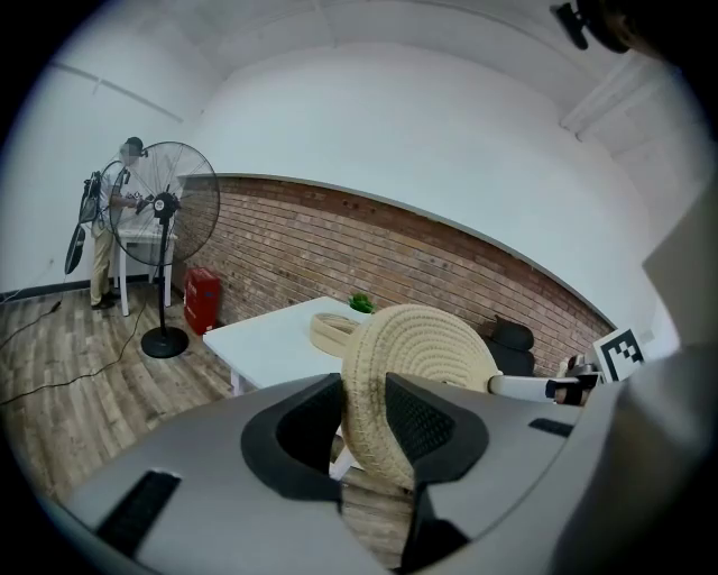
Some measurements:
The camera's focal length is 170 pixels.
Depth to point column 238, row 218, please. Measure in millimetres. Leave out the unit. 1213
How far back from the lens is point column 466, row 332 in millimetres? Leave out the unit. 154
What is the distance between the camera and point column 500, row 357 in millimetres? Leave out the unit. 739
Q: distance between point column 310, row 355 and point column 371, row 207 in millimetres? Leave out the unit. 920
